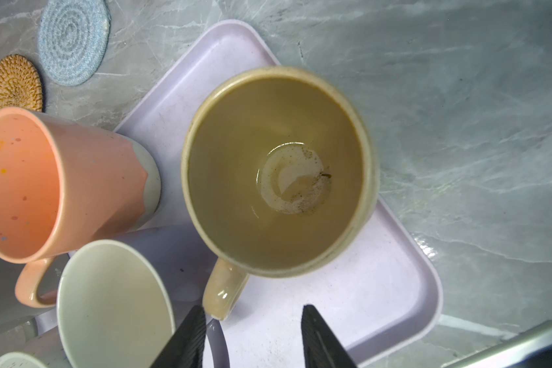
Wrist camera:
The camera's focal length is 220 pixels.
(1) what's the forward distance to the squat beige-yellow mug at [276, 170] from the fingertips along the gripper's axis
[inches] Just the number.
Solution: 4.1
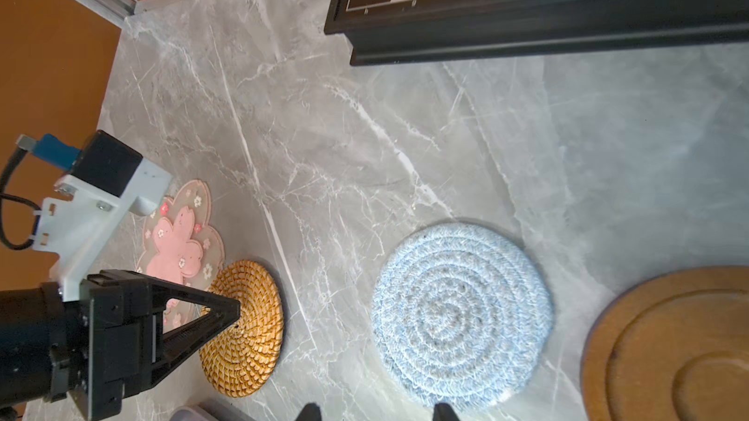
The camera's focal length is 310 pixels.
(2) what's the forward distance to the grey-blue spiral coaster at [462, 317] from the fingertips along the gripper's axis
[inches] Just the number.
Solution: 3.3
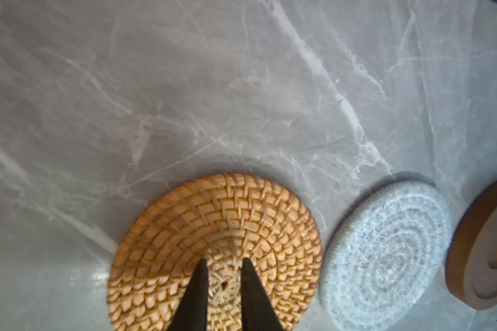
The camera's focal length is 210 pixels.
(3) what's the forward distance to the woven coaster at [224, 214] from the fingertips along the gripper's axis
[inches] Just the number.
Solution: 0.5
